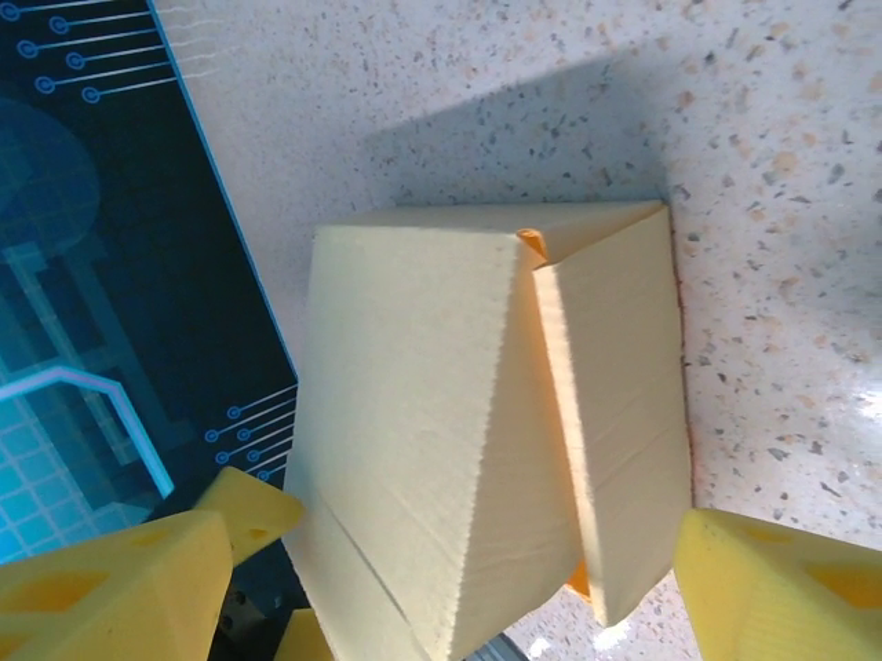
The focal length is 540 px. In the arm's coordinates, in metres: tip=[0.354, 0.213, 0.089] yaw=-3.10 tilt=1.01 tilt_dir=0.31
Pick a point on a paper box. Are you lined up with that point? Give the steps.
Paper box: at (491, 398)
Going straight down, the gripper lands at: (733, 362)
Offset right in the picture ≈ -0.020 m
Offset up in the picture ≈ 0.005 m (as if seen from straight overhead; perspective puts the point's pixel below the landing spot)
Picture right, in the arm's axes = (cos(yaw), sin(yaw)) = (cos(-3.10), sin(-3.10)) = (-0.999, -0.042)
Picture up, in the arm's axes = (-sin(yaw), cos(yaw)) = (0.042, -0.999)
Move = offset right · picture right + offset up · picture up = -0.020 · (-0.999, -0.042) + 0.005 · (0.042, -0.999) = (0.020, -0.004) m
Goal = tip + move = (0.354, 0.213) + (0.020, -0.004) = (0.374, 0.209) m
Distance to move = √(0.020² + (-0.004)²) = 0.02040 m
Lined up (within 0.02 m)? 0.02040 ≥ 0.02, so no
